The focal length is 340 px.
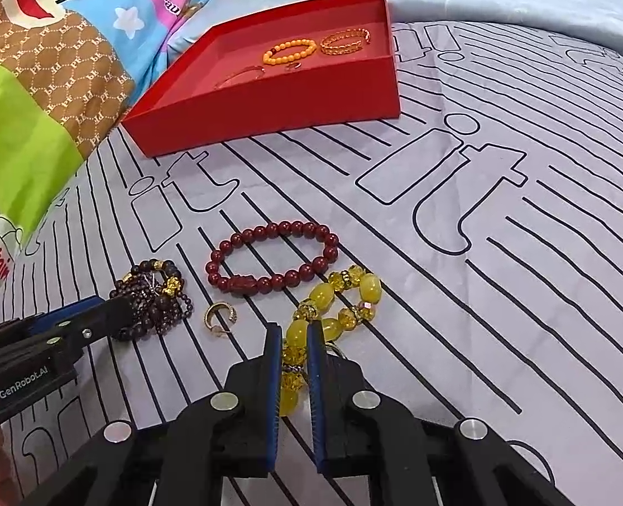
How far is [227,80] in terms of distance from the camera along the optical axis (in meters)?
0.361

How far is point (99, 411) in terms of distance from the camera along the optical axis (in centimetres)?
15.8

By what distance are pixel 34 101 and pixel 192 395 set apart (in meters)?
0.433

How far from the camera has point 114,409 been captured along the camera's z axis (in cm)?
15.8

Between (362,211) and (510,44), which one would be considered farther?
(510,44)

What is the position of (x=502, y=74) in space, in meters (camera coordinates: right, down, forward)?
(0.168, -0.153, 0.238)

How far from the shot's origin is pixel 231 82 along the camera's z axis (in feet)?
1.161

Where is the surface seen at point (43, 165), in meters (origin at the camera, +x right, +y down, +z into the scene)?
(-0.328, -0.107, 0.321)

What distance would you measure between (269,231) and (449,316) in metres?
0.109

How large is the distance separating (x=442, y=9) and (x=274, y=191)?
1.075 ft

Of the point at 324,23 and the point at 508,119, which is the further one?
the point at 324,23

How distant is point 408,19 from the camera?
346 mm

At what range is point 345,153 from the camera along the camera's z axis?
22.3 centimetres

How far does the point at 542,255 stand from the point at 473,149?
0.085 metres

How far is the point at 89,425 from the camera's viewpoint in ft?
0.505

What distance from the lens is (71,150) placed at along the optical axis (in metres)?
0.348

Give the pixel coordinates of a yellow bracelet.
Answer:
(330, 321)

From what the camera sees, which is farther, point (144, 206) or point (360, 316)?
point (144, 206)
